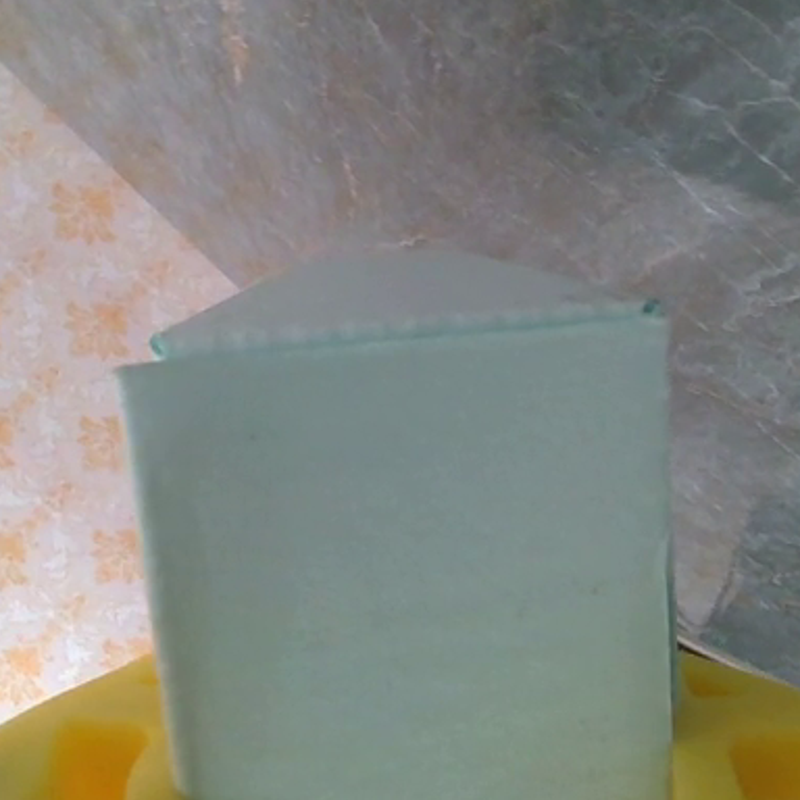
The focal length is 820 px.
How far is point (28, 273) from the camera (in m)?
0.635
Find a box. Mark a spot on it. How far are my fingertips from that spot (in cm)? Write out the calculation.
Where the fingertips would meet: at (455, 678), depth ≈ 9.3 cm
Box: at (413, 590), depth ≈ 6.1 cm
Ahead = object depth − fingertip depth = 6.1 − 9.3 = -3.2 cm
Right of the fingertips ≈ -0.3 cm
Down from the fingertips ≈ -1.9 cm
Distance = √(ahead² + right² + down²) = √((-3.2)² + (-0.3)² + (-1.9)²) = 3.7 cm
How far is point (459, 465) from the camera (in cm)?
6.0
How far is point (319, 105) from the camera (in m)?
0.247
